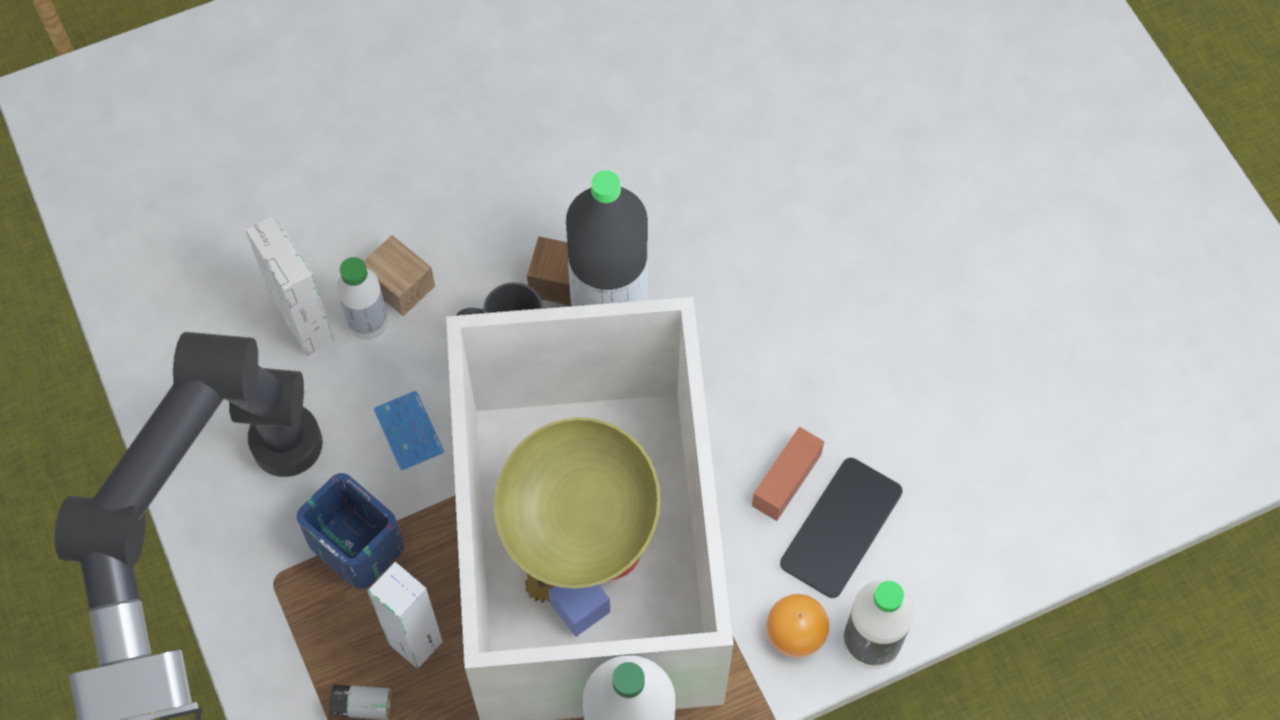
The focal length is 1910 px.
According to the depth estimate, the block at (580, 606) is 2.04 m from the camera.
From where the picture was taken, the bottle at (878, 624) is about 1.95 m away.
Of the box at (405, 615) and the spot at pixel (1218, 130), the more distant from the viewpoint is the spot at pixel (1218, 130).
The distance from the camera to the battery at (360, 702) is 2.01 m.
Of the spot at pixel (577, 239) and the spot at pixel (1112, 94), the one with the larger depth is the spot at pixel (1112, 94).
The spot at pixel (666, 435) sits 2.18 m from the camera.
